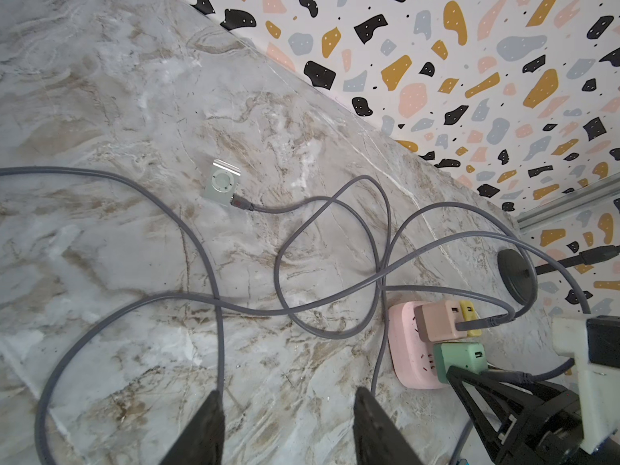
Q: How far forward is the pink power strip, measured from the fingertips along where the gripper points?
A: 15.6 centimeters
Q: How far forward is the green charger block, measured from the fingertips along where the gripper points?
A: 14.3 centimeters
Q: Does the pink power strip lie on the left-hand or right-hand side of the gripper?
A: right
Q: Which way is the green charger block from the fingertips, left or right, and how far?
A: right: 18.5 centimeters
